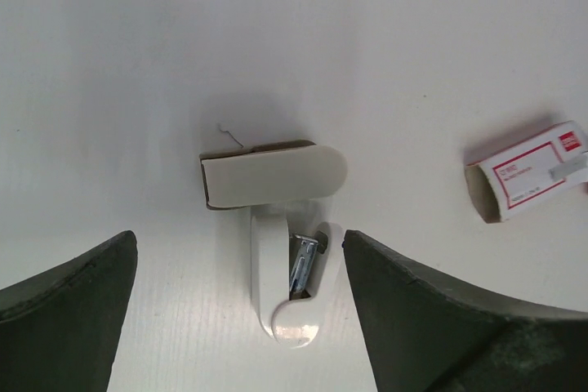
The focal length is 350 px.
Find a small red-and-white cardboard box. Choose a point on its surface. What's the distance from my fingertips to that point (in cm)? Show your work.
Where the fingertips would meet: pixel (240, 240), depth ~ 14.9 cm
Small red-and-white cardboard box: pixel (532, 171), depth ~ 19.9 cm
Forward = object depth - fingertip depth = 19.9 - 14.9 = 5.0 cm
Right of the fingertips ~ 16.6 cm
Down from the fingertips ~ -3.3 cm
Total distance = sqrt(forward**2 + right**2 + down**2) = sqrt(5.0**2 + 16.6**2 + (-3.3)**2) = 17.6 cm
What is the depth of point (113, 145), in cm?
17.4
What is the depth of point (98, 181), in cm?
17.5
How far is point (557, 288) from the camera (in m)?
0.235
